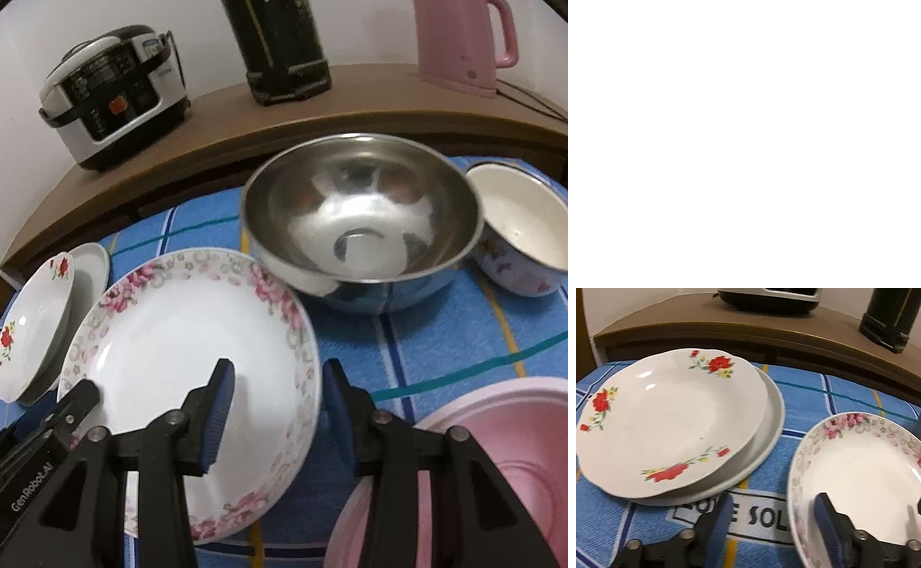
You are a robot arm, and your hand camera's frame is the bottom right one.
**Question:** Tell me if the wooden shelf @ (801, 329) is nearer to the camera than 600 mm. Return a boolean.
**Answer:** true

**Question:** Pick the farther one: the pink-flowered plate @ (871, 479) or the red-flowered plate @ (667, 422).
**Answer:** the red-flowered plate

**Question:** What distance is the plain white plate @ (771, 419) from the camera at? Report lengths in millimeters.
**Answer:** 173 mm

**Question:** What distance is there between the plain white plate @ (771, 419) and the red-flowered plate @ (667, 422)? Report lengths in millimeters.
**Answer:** 96 mm

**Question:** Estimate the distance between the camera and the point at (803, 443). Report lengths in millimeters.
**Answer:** 122 mm

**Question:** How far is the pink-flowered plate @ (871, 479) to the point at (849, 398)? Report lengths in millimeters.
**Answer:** 116 mm

